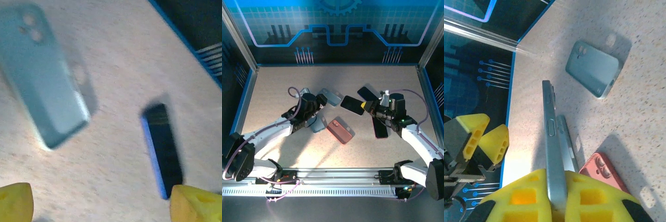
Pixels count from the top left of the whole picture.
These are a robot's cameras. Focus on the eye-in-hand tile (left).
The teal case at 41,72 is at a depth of 0.279m.
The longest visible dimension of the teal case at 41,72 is 0.154m.
